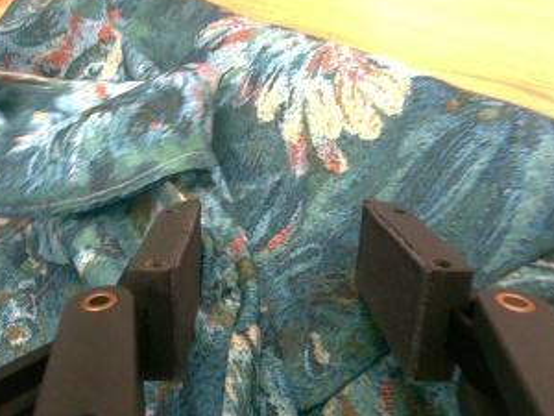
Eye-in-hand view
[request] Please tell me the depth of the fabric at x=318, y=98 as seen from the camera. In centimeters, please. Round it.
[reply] ~14 cm
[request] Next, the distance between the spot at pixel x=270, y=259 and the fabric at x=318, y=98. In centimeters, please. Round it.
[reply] ~6 cm
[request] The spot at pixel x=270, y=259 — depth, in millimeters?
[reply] ~126 mm
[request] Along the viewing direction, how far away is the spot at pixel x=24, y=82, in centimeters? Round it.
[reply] ~19 cm
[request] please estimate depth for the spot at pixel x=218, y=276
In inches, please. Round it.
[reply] ~4 in
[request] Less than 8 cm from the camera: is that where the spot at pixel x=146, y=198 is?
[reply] nope
